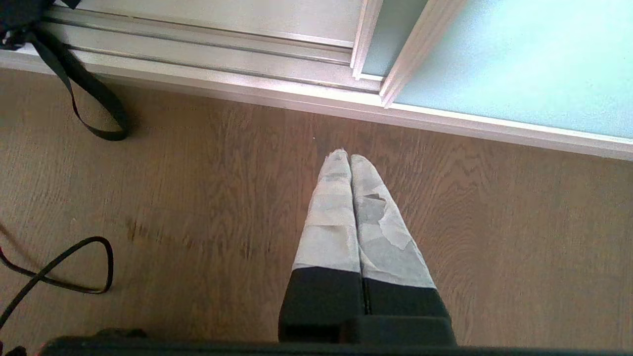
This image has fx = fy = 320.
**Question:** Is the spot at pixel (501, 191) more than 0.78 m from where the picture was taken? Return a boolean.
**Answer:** false

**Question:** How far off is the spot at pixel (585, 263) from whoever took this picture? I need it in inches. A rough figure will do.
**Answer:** 23

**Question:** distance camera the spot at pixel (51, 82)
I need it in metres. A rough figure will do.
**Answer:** 0.59

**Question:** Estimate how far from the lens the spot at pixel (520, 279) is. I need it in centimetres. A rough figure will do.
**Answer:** 59

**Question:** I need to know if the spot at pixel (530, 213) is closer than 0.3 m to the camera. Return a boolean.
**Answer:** false

